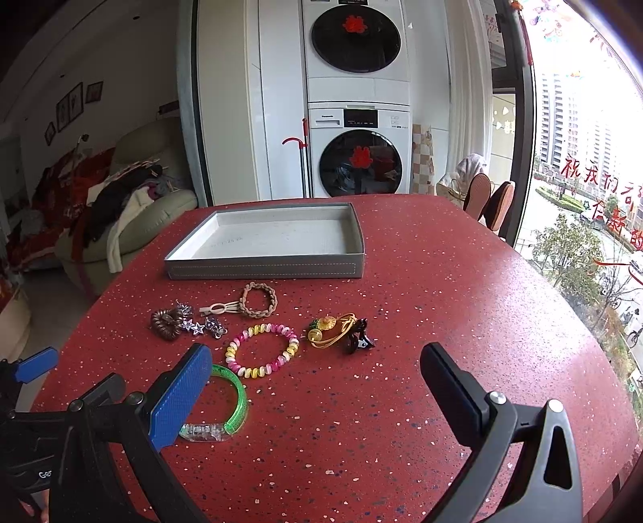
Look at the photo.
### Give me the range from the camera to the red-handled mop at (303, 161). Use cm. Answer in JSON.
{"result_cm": 115.2}

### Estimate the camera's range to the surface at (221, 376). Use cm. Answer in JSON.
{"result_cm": 19.8}

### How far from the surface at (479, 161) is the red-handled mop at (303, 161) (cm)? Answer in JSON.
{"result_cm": 87.0}

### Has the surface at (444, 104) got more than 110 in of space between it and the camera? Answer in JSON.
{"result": false}

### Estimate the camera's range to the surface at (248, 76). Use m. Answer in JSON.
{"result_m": 0.850}

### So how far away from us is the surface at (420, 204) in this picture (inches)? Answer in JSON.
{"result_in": 22.3}

